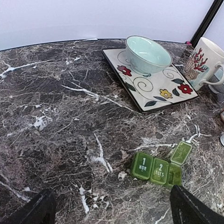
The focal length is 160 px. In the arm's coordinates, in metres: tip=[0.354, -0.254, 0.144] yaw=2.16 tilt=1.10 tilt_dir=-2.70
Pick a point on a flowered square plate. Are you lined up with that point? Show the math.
Flowered square plate: at (160, 91)
Spot straight below the gripper: (88, 209)
Offset right in the picture: about 0.152 m
Offset up in the picture: about 0.249 m
Picture right, in the arm's axes = (cos(yaw), sin(yaw)) = (cos(2.16), sin(2.16)) = (-0.556, 0.831)
Picture up, in the arm's axes = (-sin(yaw), cos(yaw)) = (-0.831, -0.556)
Move = offset right * picture right + offset up * picture up = 0.152 * (-0.556, 0.831) + 0.249 * (-0.831, -0.556) = (-0.291, -0.012) m
Target = tip + move = (0.354, -0.254) + (-0.291, -0.012) = (0.063, -0.266) m
Length of the move = sqrt((-0.291)^2 + (-0.012)^2) = 0.291 m
Lined up (within 0.02 m)? 0.291 >= 0.02, so no
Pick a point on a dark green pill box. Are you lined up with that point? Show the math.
Dark green pill box: at (160, 169)
Spot straight below the gripper: (88, 209)
Offset right in the picture: about 0.104 m
Offset up in the picture: about 0.057 m
Picture right, in the arm's axes = (cos(yaw), sin(yaw)) = (cos(2.16), sin(2.16)) = (-0.556, 0.831)
Picture up, in the arm's axes = (-sin(yaw), cos(yaw)) = (-0.831, -0.556)
Move = offset right * picture right + offset up * picture up = 0.104 * (-0.556, 0.831) + 0.057 * (-0.831, -0.556) = (-0.105, 0.055) m
Target = tip + move = (0.354, -0.254) + (-0.105, 0.055) = (0.249, -0.199) m
Length of the move = sqrt((-0.105)^2 + 0.055^2) = 0.119 m
Lined up (within 0.02 m)? 0.119 >= 0.02, so no
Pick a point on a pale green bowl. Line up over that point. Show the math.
Pale green bowl: at (147, 53)
Spot straight below the gripper: (88, 209)
Offset right in the picture: about 0.119 m
Offset up in the picture: about 0.340 m
Picture right, in the arm's axes = (cos(yaw), sin(yaw)) = (cos(2.16), sin(2.16)) = (-0.556, 0.831)
Picture up, in the arm's axes = (-sin(yaw), cos(yaw)) = (-0.831, -0.556)
Move = offset right * picture right + offset up * picture up = 0.119 * (-0.556, 0.831) + 0.340 * (-0.831, -0.556) = (-0.349, -0.090) m
Target = tip + move = (0.354, -0.254) + (-0.349, -0.090) = (0.005, -0.344) m
Length of the move = sqrt((-0.349)^2 + (-0.090)^2) = 0.360 m
Already lined up (within 0.02 m)? 0.360 >= 0.02, so no
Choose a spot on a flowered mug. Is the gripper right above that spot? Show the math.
Flowered mug: at (207, 63)
Spot straight below the gripper: (88, 209)
Offset right in the picture: about 0.261 m
Offset up in the picture: about 0.293 m
Picture right, in the arm's axes = (cos(yaw), sin(yaw)) = (cos(2.16), sin(2.16)) = (-0.556, 0.831)
Picture up, in the arm's axes = (-sin(yaw), cos(yaw)) = (-0.831, -0.556)
Move = offset right * picture right + offset up * picture up = 0.261 * (-0.556, 0.831) + 0.293 * (-0.831, -0.556) = (-0.389, 0.054) m
Target = tip + move = (0.354, -0.254) + (-0.389, 0.054) = (-0.035, -0.200) m
Length of the move = sqrt((-0.389)^2 + 0.054^2) = 0.393 m
Lined up (within 0.02 m)? 0.393 >= 0.02, so no
